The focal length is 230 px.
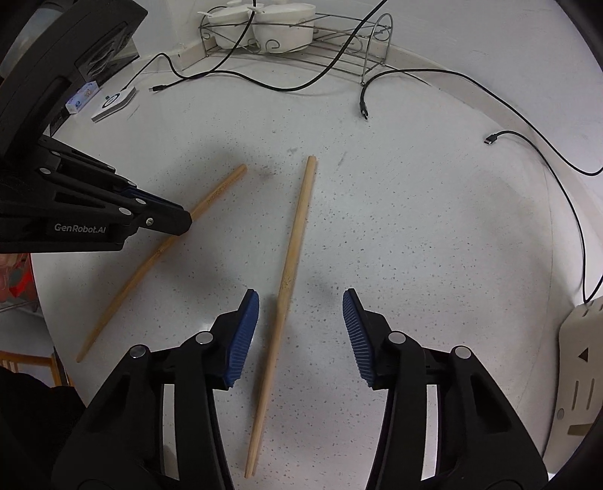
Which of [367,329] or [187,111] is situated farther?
[187,111]

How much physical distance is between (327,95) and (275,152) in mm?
108

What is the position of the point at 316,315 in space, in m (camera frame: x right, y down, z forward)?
(0.010, 0.047, 0.134)

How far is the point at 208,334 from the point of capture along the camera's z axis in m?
0.077

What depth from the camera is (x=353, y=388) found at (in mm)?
114

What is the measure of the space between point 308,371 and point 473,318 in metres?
0.121

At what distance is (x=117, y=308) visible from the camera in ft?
0.450

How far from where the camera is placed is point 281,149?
190 millimetres

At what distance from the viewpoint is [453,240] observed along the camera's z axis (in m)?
0.149

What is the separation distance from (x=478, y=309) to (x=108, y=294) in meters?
0.295

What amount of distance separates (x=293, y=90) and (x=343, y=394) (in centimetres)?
28.0

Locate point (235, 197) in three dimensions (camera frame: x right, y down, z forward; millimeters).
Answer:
(-49, -31, 171)

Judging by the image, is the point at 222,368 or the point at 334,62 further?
the point at 334,62

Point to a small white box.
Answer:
(112,103)

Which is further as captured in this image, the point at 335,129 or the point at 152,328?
the point at 335,129

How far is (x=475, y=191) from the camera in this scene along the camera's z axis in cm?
16.7

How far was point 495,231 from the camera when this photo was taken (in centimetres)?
15.0

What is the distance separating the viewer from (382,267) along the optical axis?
0.145 meters

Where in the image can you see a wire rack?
[318,45]
